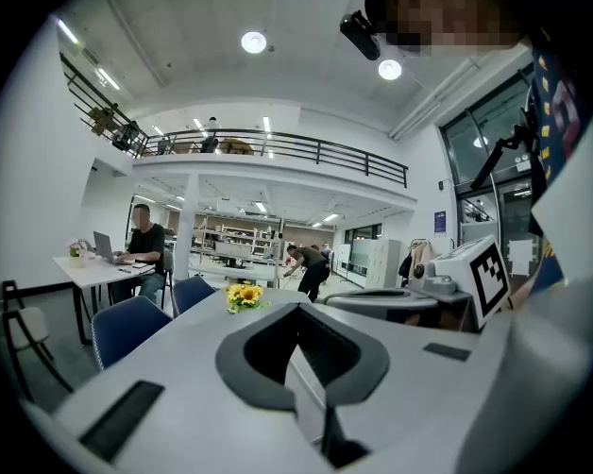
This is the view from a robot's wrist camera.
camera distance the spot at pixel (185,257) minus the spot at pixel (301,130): -0.76 metres
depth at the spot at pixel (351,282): 5.24 metres
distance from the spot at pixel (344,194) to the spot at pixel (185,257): 3.75 metres
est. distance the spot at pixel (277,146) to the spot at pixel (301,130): 0.97 metres
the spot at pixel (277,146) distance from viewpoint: 3.09 metres
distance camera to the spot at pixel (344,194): 3.04 metres
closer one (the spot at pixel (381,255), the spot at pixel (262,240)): the spot at pixel (262,240)
